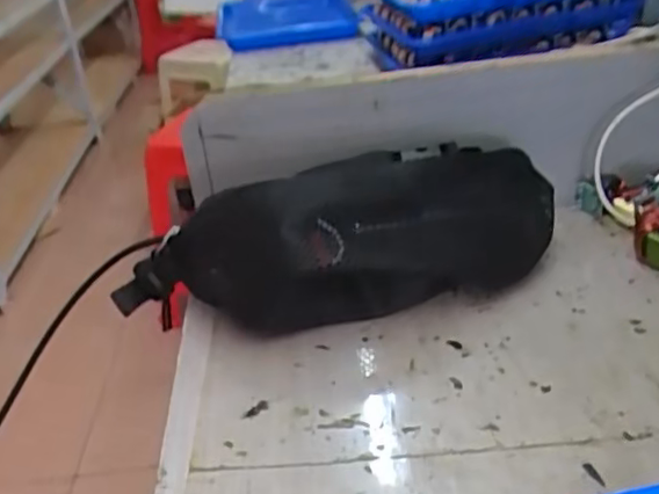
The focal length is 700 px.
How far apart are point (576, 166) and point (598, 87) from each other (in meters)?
0.063

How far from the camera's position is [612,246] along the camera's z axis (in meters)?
0.517

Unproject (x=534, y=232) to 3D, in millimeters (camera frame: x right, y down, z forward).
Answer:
(146, -10, 498)

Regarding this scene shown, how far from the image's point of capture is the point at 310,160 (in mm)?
548

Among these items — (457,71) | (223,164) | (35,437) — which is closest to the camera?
(457,71)

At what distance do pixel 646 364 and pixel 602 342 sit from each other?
0.091 feet

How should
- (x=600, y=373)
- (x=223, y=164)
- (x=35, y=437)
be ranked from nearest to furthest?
1. (x=600, y=373)
2. (x=223, y=164)
3. (x=35, y=437)

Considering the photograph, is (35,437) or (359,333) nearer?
(359,333)

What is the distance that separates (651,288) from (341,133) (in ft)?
0.801

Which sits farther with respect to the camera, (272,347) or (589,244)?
(589,244)

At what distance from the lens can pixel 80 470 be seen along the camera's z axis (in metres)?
1.421

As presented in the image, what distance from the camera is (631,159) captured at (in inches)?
21.61

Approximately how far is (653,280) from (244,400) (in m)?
0.289

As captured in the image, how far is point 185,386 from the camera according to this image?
1.394ft

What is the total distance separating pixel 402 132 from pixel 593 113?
5.85 inches

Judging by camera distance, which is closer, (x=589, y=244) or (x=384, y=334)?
(x=384, y=334)

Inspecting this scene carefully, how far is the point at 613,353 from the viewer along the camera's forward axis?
0.416m

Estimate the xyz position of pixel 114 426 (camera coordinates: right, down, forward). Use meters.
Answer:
(-0.447, 0.372, 1.452)

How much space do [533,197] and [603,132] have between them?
0.085 meters

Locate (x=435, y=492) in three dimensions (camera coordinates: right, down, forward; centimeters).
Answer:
(5.3, 12.3, 34.9)

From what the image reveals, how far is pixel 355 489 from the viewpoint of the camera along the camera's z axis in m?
0.354

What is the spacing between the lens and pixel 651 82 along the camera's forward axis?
520 millimetres

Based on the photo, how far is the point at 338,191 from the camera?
17.65 inches
